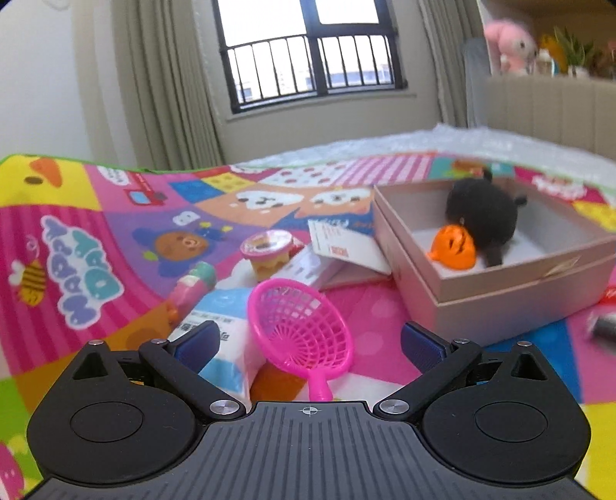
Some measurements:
Operator: What's the length of the vector from the point at (383, 406) to the point at (312, 203), in cm?
Robot: 45 centimeters
Operator: Is the point at (383, 406) at less than 3 centimeters from the camera?
Robot: No
Operator: Tell me which of the point at (229, 79) and the point at (312, 203) sits nearer to the lens.
Robot: The point at (312, 203)
Operator: Please compare the point at (172, 50) and the point at (336, 49) and say which is nearer to the camera.
Robot: The point at (172, 50)
Operator: Tell me by how much the point at (274, 223) is farther from the camera than the point at (392, 229). In cm, please.
Robot: 19 centimeters
